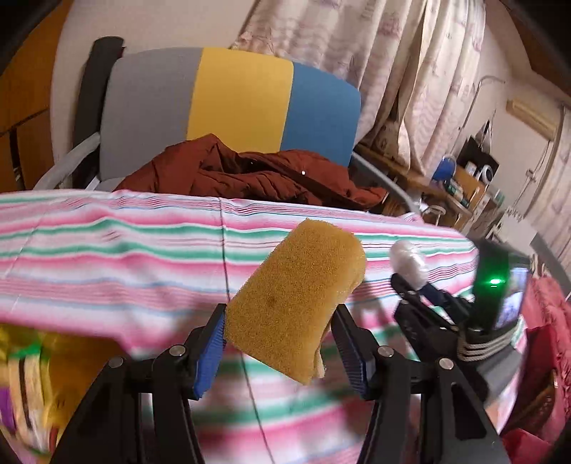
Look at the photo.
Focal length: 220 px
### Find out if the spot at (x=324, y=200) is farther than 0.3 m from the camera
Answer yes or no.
yes

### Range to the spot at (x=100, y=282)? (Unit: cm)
Estimated at 17.7 cm.

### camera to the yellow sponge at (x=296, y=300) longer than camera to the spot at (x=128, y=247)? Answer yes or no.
no

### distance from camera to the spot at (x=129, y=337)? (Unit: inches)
It's roughly 5.9 in from the lens.

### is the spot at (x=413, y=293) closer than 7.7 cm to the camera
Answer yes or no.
no

